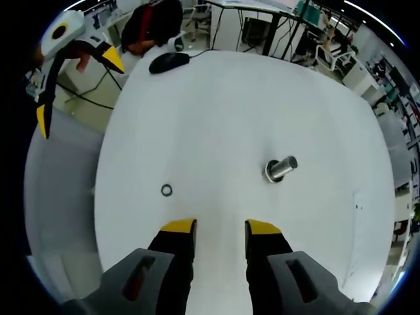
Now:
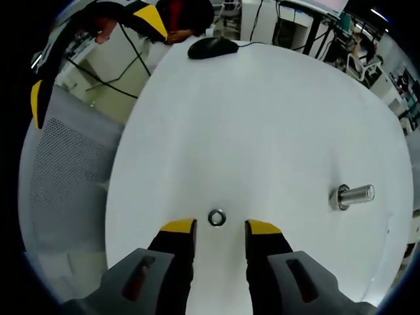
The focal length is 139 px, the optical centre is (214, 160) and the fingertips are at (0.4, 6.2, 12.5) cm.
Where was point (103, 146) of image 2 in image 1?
[88, 153]
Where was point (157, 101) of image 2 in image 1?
[127, 113]
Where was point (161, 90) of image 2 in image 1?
[130, 104]
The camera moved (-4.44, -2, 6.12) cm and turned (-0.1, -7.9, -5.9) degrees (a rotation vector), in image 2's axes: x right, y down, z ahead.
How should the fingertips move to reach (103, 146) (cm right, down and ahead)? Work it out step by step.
Match in image 1: (88, 153)
Lens distortion: too large to triangulate
Estimated depth ≈ 16.6 cm
Right of the camera ≈ -17.5 cm
Down from the camera ≈ -2.2 cm
From the fingertips = (right, down, depth) − fingertips = (-17.5, -2.2, 16.6) − (0.4, 6.2, 12.5) = (-17.9, -8.4, 4.1) cm
If I closed now, would that point be between the fingertips? no
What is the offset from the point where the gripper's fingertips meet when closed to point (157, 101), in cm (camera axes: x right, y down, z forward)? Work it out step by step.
Match in image 1: (127, 113)
Lens distortion: too large to triangulate
Estimated depth ≈ 19.9 cm
Right of the camera ≈ -9.4 cm
Down from the camera ≈ -9.7 cm
From the fingertips = (right, down, depth) − fingertips = (-9.4, -9.7, 19.9) − (0.4, 6.2, 12.5) = (-9.8, -15.9, 7.4) cm
If I closed now, would that point be between the fingertips? no
